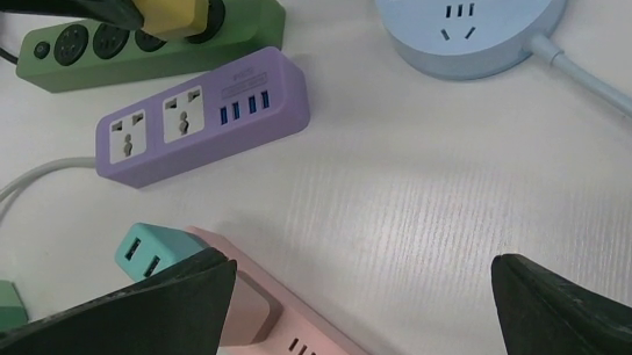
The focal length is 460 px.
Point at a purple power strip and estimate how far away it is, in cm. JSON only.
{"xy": [249, 103], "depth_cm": 28.5}
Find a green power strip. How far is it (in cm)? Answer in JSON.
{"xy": [101, 55], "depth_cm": 34.7}
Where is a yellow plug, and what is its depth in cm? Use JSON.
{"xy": [174, 8], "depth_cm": 27.3}
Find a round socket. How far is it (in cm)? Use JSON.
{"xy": [71, 43], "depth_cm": 36.4}
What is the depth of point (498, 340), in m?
0.231
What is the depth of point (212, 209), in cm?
31.4
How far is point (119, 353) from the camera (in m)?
0.084
